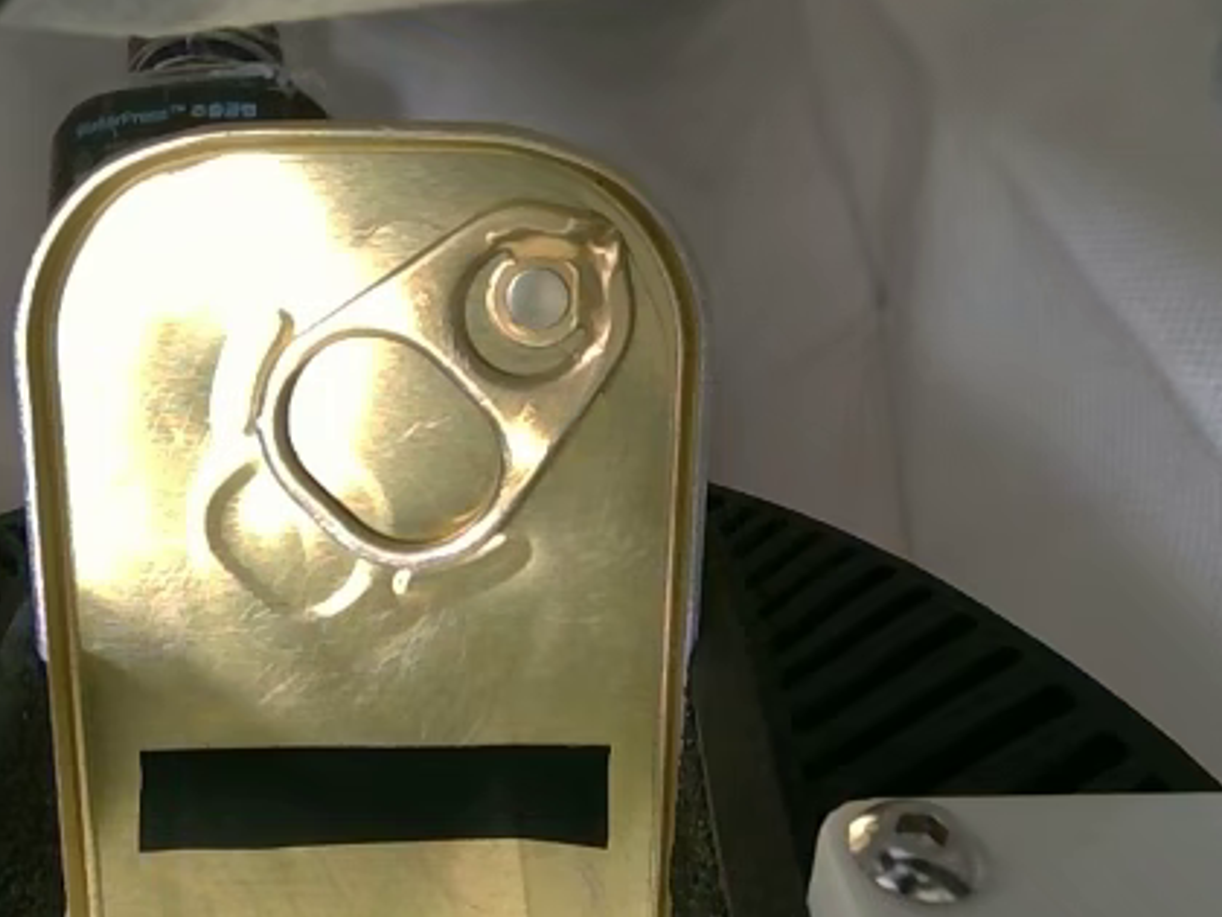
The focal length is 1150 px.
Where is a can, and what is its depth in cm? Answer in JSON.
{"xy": [359, 382], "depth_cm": 9.0}
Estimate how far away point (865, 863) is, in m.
0.06
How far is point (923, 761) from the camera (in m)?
0.08
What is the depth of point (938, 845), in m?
0.06
